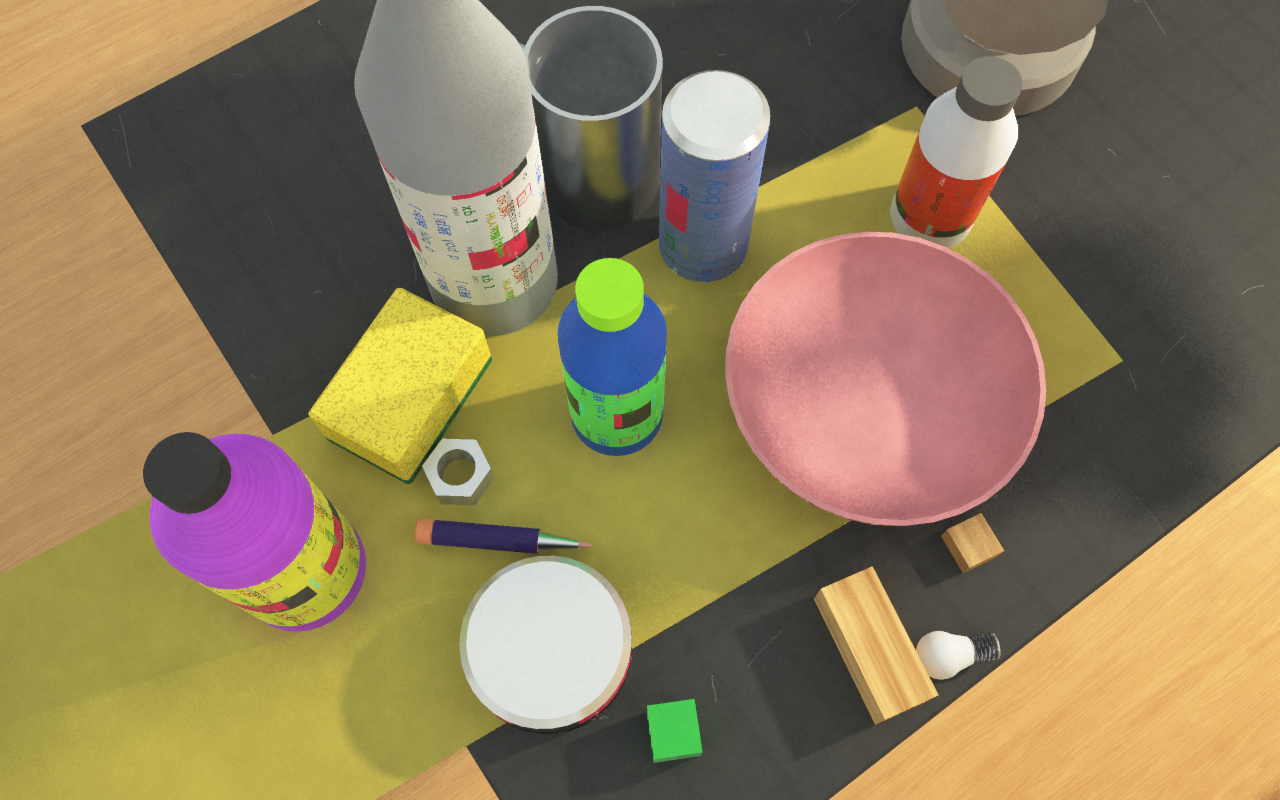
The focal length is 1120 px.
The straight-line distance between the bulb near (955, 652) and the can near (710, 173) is 27 centimeters.
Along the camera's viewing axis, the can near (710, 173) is 55 centimeters out.
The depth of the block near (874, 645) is 56 centimeters.
